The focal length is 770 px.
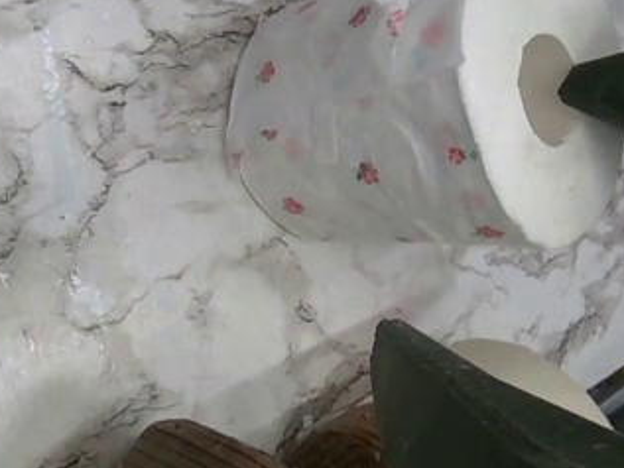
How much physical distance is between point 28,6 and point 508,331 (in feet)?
1.111

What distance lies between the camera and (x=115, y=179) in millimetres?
287

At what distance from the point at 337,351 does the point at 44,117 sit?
0.182m

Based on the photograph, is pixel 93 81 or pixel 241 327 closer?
pixel 93 81

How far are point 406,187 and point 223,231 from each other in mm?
85

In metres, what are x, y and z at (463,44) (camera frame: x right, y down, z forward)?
(0.045, -0.058, 0.244)

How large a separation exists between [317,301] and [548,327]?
21.1 cm

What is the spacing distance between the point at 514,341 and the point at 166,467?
0.979ft

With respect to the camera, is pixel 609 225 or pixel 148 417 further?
pixel 609 225

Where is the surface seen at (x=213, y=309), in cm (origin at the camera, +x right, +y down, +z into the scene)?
(-4.1, 3.2, 32.1)

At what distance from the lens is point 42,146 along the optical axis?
26.5cm

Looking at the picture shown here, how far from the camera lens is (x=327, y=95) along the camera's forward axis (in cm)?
28.2

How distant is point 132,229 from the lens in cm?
29.3

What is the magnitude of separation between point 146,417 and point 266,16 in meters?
0.180

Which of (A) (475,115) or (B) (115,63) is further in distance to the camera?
(B) (115,63)

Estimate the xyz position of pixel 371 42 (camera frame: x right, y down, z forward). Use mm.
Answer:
(19, -64, 264)

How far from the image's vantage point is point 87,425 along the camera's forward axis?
0.914ft

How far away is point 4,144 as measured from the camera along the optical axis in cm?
25.5

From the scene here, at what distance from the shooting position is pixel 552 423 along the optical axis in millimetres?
101

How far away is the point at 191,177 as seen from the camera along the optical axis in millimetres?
313

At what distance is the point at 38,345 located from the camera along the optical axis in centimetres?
26.4

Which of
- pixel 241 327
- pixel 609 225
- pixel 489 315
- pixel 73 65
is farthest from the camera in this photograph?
pixel 609 225

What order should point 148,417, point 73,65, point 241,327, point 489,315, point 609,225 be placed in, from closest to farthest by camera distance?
point 73,65 < point 148,417 < point 241,327 < point 489,315 < point 609,225
